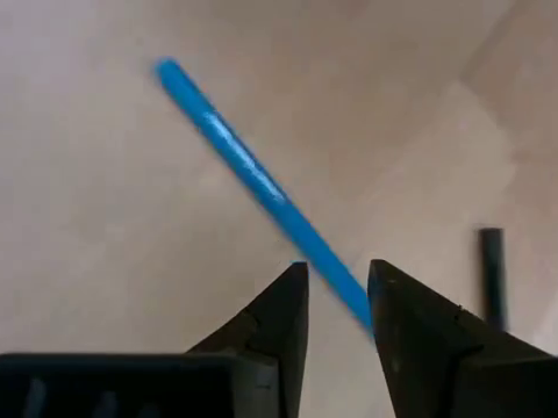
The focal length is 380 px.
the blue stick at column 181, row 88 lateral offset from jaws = left 4.5 cm
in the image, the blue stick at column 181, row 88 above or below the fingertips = above
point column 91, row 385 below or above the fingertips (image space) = below
